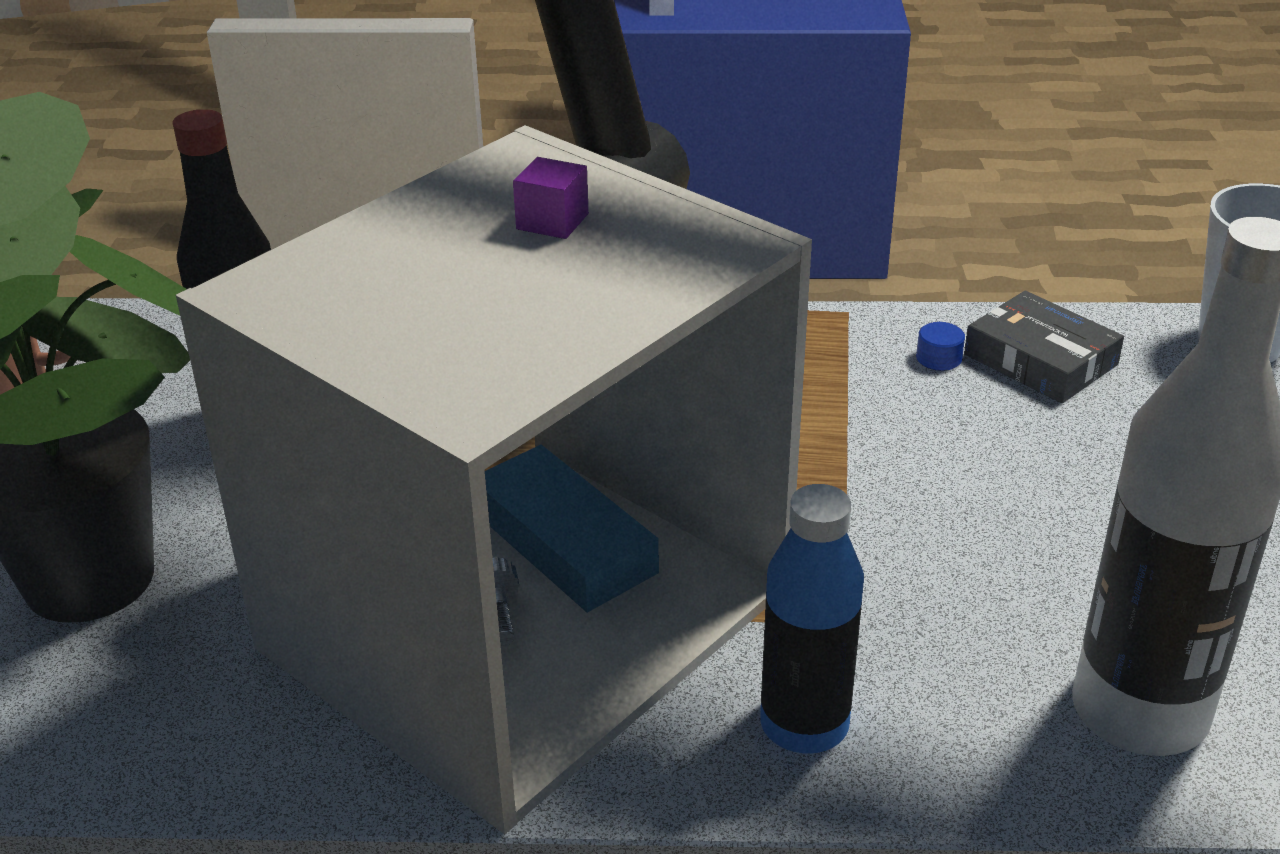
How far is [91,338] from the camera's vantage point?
2.919 ft

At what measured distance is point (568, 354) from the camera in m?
0.724

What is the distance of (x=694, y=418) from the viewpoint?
92.4 centimetres

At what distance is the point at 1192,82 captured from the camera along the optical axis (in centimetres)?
334.8

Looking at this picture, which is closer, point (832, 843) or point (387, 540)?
point (387, 540)

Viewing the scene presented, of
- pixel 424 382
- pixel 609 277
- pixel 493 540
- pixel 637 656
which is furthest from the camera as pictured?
pixel 493 540

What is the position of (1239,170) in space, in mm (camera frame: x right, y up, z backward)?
(1163, 498, -3024)

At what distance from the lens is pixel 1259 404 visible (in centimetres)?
72.3

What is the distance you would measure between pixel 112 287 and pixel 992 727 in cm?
221.5

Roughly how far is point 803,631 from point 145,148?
2686mm

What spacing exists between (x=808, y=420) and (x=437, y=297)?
0.394 metres

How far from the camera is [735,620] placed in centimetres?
91.7

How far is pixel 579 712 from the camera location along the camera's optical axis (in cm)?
86.0

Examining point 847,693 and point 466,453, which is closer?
point 466,453

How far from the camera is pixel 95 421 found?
0.780 m

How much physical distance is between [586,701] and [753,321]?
0.755 feet

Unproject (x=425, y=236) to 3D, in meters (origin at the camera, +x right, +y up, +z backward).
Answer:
(-0.112, 0.100, -0.814)
